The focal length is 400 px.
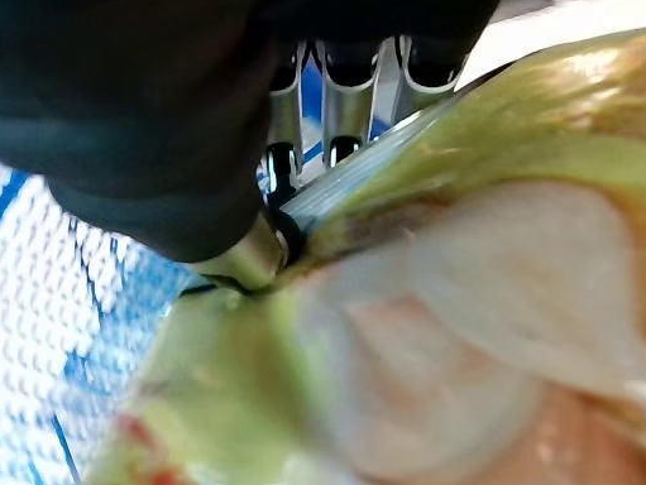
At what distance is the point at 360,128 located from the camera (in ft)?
0.449

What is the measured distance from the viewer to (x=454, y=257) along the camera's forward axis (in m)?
0.122

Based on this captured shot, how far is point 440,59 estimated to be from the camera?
0.112m

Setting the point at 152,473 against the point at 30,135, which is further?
the point at 152,473

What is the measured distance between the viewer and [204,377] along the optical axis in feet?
0.356

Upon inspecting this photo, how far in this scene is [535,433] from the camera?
103 mm

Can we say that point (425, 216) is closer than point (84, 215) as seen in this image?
No

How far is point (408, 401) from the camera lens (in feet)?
0.349

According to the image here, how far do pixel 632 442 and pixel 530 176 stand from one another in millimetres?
76

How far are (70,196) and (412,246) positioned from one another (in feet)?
0.301

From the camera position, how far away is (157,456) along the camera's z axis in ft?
0.340

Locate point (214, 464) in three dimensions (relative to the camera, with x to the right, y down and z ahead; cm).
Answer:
(-2.9, 5.9, 10.1)

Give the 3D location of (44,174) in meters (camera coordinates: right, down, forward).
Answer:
(-0.042, -0.010, 0.057)

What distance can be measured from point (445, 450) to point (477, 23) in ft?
0.310

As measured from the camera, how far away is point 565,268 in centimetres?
12.1

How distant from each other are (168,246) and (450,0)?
67mm

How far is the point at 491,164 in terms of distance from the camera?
0.133 meters

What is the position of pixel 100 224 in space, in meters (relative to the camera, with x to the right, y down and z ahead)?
(-0.040, -0.003, 0.068)

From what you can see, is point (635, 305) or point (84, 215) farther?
point (635, 305)

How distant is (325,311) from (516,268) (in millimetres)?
56

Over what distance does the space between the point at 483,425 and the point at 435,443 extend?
1.3 centimetres
